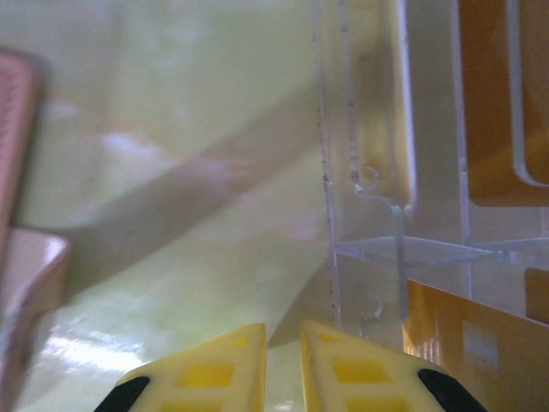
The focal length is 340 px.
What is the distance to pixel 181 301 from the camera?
9.3 cm

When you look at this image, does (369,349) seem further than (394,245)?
No

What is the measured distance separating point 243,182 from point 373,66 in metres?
0.05

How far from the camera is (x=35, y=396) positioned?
0.294 feet

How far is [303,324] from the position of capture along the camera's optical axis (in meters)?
0.09

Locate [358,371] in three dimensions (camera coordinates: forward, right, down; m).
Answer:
(0.071, 0.017, 0.035)

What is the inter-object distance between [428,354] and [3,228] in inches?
4.63

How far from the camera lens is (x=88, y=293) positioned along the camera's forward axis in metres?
0.09

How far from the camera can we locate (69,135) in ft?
0.29

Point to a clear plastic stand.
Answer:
[369,172]

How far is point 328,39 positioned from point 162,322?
93mm

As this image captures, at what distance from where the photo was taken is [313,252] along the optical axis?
9.7cm

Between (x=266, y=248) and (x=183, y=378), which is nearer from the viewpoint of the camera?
(x=183, y=378)

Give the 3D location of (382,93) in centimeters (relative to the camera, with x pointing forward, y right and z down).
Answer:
(9.8, 3.1, -3.3)

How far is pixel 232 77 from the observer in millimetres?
92

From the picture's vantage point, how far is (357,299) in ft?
0.32

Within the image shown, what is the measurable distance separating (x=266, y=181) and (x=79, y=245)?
0.05m

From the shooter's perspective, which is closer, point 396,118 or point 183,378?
point 183,378
